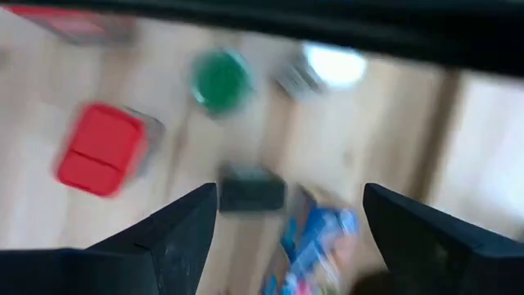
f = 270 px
Confirm or deny: the green-lidded jar is wider than 3 inches. Yes or no? Answer: No
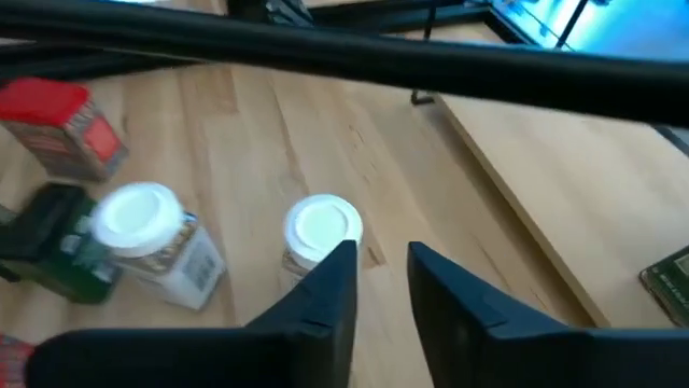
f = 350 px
Confirm or deny: the white-lidded spice jar @ (154, 235) is wider than 0.9 inches. Yes or no? Answer: Yes
